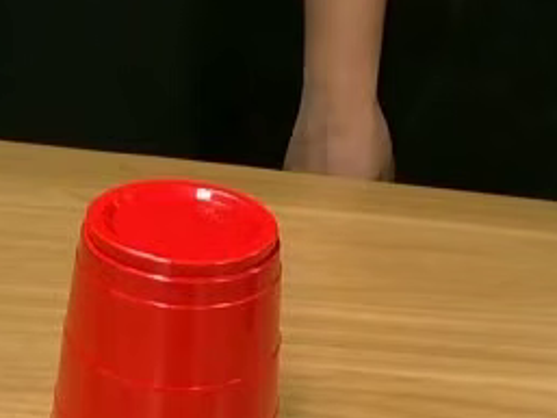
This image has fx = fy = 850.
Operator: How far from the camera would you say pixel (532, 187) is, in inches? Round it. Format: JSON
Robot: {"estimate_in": 27}
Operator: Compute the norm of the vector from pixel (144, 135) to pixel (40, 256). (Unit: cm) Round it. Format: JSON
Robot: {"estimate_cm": 24}
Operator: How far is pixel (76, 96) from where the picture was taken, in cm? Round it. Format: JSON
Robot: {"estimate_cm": 67}
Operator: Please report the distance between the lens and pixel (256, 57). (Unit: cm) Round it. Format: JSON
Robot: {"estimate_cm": 68}
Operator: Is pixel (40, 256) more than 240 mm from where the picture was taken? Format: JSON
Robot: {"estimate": true}
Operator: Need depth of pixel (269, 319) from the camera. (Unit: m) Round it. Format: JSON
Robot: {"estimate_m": 0.27}
